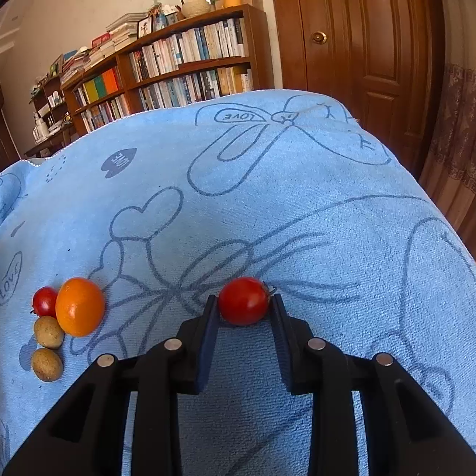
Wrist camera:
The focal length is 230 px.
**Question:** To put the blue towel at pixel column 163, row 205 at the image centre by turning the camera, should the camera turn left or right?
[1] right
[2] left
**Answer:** 2

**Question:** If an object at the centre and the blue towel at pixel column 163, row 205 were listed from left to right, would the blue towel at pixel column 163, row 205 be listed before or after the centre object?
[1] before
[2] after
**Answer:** 1

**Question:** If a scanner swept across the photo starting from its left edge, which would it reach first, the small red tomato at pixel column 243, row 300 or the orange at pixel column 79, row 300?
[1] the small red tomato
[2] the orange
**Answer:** 2

